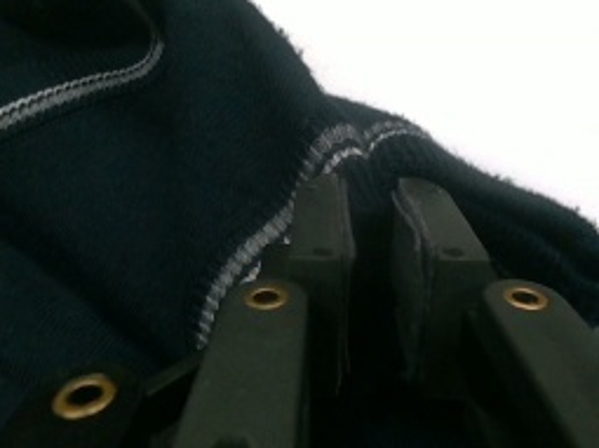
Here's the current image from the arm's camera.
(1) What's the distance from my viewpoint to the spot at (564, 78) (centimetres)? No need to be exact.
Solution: ~24 centimetres.
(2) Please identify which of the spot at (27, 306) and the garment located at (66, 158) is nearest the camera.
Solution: The spot at (27, 306).
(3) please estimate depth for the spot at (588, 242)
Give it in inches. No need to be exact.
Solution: ~4 inches.
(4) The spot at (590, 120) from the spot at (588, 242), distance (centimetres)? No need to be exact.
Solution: ~14 centimetres.
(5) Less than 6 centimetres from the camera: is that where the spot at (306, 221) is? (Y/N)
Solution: N.
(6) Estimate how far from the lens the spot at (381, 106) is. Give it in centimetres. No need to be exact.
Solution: ~22 centimetres.
